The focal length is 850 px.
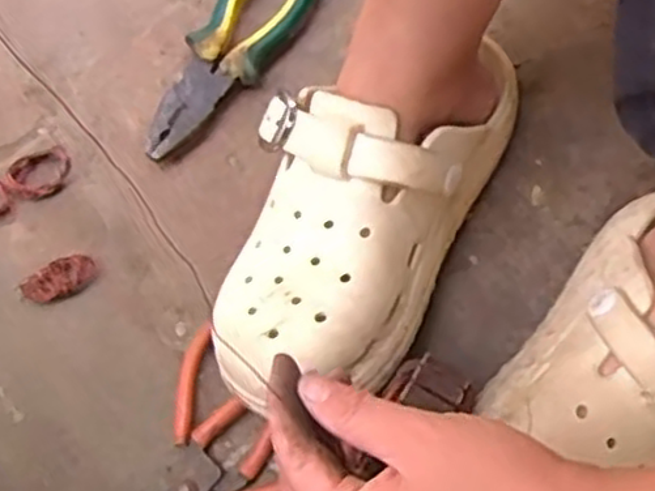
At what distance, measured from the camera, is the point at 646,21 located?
0.356m

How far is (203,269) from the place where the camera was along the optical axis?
20.25 inches

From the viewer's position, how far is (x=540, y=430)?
0.404 m

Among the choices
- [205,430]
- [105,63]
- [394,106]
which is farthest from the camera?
[105,63]

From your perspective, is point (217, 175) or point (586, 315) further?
point (217, 175)

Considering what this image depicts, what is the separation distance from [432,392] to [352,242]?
0.272 ft

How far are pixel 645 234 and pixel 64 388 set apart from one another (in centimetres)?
34.2

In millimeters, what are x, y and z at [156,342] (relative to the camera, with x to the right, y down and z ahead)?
(-101, 57, 501)

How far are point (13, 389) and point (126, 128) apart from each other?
0.561 ft

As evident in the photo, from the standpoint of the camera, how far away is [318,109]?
0.433 metres

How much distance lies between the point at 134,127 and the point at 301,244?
162 millimetres

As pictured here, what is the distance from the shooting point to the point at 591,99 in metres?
0.532

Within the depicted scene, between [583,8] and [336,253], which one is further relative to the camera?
[583,8]

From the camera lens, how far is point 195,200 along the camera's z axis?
20.54 inches

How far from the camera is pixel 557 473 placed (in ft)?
0.983

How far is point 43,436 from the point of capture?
0.493 m

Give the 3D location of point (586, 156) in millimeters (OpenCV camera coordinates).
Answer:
(160, -55, 526)

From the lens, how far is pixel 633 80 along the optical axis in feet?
1.228

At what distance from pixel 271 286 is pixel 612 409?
17.3 centimetres

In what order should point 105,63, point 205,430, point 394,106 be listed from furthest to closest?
point 105,63
point 205,430
point 394,106

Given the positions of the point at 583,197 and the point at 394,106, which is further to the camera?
the point at 583,197

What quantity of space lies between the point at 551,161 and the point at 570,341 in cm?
13.5

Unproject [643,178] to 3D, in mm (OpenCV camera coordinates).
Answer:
(192, -41, 518)
